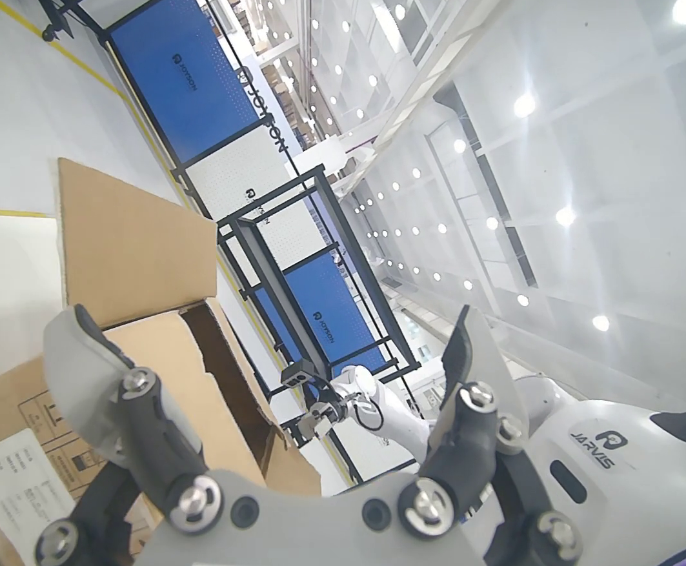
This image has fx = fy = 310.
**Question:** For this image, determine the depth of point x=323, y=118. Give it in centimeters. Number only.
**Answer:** 784.6

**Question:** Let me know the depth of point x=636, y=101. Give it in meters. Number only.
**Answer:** 3.692

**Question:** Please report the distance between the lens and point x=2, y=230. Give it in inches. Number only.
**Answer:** 12.7

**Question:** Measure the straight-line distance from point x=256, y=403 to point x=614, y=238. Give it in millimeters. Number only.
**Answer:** 5776

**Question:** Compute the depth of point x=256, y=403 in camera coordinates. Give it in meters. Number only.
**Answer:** 0.455

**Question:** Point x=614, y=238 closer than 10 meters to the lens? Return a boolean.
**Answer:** true

